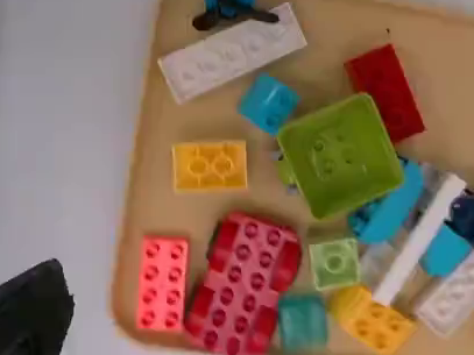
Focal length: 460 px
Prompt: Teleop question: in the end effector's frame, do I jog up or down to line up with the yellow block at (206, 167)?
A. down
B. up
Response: A. down

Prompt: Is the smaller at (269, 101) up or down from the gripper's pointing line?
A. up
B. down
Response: B. down

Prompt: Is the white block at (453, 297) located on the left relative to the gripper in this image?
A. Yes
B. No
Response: B. No

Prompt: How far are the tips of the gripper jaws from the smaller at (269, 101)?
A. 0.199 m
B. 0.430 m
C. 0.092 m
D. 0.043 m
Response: A. 0.199 m

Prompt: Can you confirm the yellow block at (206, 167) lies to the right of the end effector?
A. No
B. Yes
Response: A. No

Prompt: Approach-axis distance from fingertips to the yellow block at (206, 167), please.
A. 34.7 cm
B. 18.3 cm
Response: B. 18.3 cm

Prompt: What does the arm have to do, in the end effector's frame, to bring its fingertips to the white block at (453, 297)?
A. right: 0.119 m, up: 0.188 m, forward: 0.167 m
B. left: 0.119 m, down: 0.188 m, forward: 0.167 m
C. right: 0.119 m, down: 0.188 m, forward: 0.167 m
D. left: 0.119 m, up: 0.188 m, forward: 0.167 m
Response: C. right: 0.119 m, down: 0.188 m, forward: 0.167 m

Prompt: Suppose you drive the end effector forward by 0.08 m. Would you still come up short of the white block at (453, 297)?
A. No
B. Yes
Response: B. Yes

